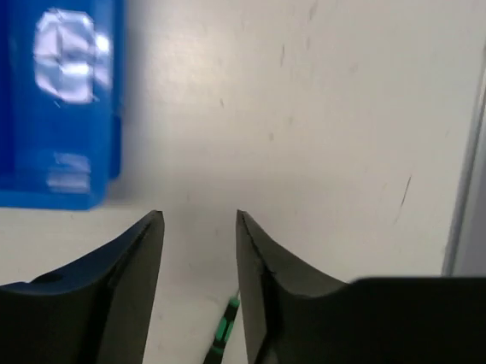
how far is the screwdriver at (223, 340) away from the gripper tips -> 21.3cm
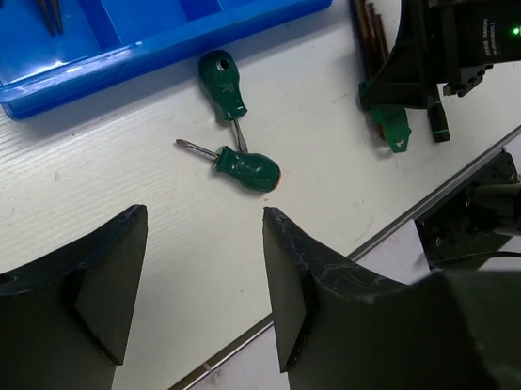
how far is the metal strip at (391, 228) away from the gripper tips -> 34.8cm
